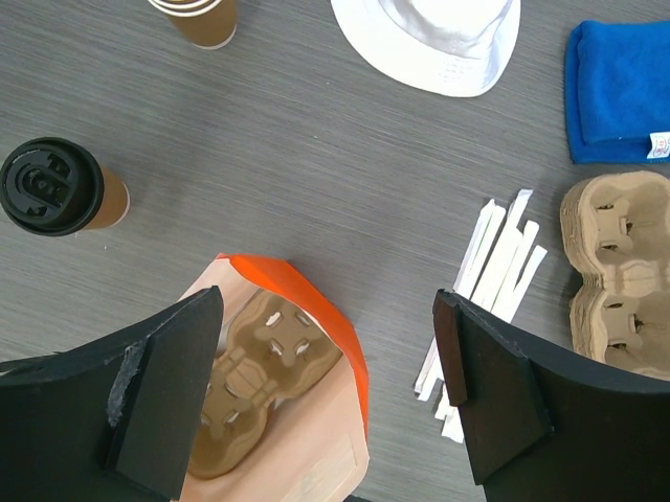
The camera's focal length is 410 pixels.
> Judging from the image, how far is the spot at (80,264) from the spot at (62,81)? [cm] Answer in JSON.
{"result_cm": 20.7}
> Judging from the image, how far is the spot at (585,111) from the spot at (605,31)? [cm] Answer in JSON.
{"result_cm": 8.8}
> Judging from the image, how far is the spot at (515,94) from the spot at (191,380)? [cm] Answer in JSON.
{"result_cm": 49.6}
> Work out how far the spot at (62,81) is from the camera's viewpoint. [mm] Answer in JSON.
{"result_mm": 456}
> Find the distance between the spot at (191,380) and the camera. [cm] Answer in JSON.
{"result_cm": 11.8}
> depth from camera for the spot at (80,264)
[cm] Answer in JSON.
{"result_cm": 45.4}
